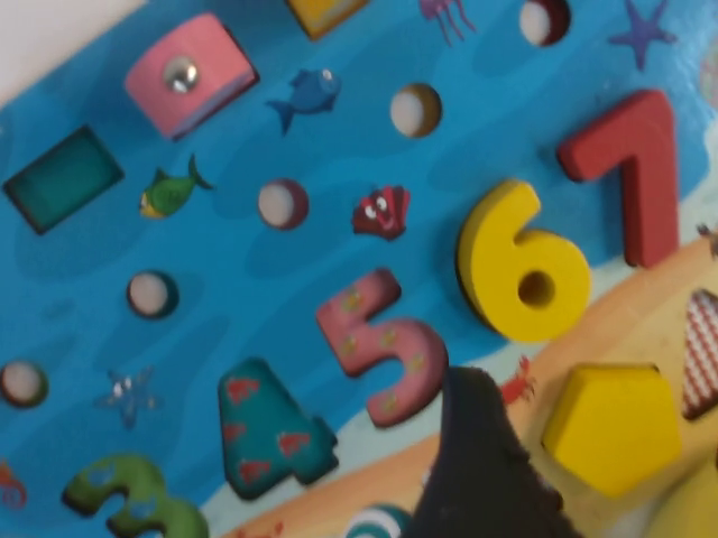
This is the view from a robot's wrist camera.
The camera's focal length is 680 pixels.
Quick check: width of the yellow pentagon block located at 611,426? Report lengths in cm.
3.4cm
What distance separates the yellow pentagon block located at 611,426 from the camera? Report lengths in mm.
178mm
